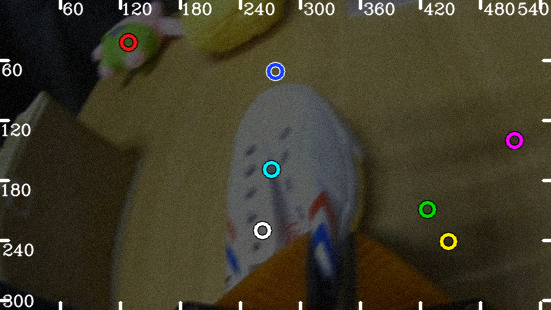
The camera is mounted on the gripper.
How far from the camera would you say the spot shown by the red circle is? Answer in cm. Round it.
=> roughly 50 cm
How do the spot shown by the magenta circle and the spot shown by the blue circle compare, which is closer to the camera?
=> the spot shown by the magenta circle
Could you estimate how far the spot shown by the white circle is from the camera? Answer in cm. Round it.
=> roughly 16 cm
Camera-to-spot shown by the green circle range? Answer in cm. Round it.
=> roughly 18 cm
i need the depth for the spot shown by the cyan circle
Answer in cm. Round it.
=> roughly 17 cm
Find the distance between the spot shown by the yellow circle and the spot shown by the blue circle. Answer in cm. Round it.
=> roughly 28 cm
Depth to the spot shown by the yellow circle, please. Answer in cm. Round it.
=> roughly 17 cm
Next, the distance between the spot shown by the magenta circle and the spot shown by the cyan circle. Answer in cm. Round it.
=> roughly 18 cm
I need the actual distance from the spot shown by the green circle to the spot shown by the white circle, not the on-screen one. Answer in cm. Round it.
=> roughly 12 cm
